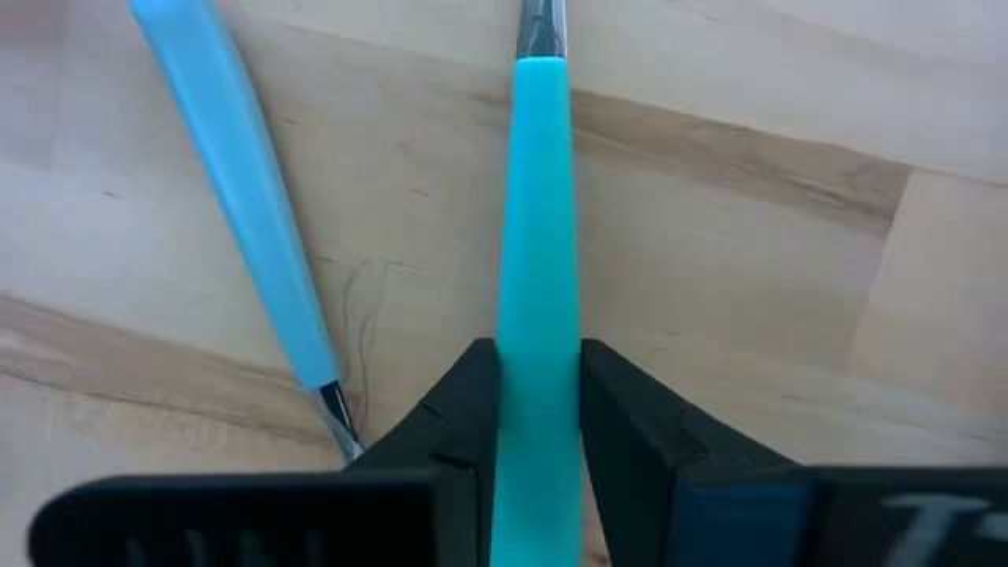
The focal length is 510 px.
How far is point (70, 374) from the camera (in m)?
0.114
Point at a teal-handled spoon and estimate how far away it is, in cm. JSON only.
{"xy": [533, 188], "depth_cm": 9.2}
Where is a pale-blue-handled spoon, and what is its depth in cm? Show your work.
Pixel: (237, 188)
Edge pixels: (232, 234), (292, 207)
Apparent size = √((292 - 232)² + (234 - 207)²) = 66 px
True size ≈ 1.3 cm
Distance = focal length · true size / apparent size = 510 · 1.3 / 66 = 10.0 cm
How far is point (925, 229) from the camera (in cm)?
9.6
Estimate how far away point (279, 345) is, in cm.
10.9
